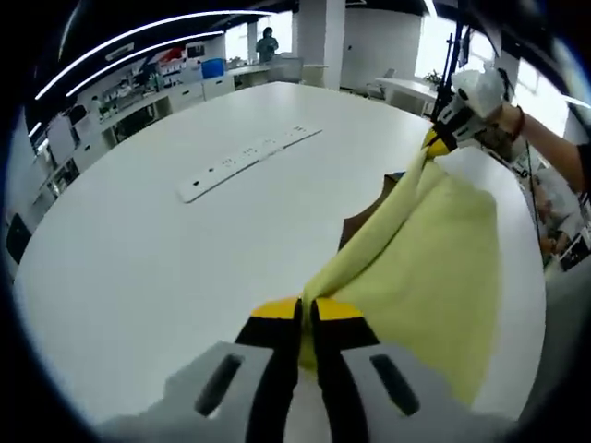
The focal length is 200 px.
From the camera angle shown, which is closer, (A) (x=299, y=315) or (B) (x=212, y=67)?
(A) (x=299, y=315)

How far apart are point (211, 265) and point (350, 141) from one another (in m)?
0.32

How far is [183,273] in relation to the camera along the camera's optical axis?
6.27 inches

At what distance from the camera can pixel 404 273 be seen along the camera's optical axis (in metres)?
0.15

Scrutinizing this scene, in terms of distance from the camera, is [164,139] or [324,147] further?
[164,139]

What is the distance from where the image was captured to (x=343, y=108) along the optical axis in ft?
1.67

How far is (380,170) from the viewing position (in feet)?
0.93

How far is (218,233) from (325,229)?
0.12m

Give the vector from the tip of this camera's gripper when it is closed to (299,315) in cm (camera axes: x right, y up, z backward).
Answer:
(0.0, -0.4, 2.6)

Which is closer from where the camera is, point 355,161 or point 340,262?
point 340,262

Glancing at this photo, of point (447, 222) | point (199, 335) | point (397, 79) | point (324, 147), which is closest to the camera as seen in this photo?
point (199, 335)

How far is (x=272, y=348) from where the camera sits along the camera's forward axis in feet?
0.21

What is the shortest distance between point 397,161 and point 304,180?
179mm

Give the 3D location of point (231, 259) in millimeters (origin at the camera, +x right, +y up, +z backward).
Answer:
(-69, -41, -174)

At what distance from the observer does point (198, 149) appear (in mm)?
328

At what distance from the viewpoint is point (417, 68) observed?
278.0 cm

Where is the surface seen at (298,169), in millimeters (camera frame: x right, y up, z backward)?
(-8, 69, -275)

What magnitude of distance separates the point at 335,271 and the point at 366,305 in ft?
0.12

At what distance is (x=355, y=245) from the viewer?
0.15 meters

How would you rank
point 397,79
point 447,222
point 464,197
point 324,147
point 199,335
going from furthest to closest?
1. point 397,79
2. point 324,147
3. point 464,197
4. point 447,222
5. point 199,335

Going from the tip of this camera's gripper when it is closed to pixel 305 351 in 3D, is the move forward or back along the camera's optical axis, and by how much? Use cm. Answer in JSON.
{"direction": "back", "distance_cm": 2.1}

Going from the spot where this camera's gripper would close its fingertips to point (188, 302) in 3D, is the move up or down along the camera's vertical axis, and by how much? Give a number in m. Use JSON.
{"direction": "down", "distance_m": 0.026}

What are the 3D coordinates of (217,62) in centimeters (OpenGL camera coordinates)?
(-103.8, 186.0, -160.6)

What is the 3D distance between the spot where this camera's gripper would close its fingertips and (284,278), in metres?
0.04

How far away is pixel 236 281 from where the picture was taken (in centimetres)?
16.0

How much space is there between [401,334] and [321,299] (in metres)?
0.07

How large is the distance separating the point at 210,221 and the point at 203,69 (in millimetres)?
2582
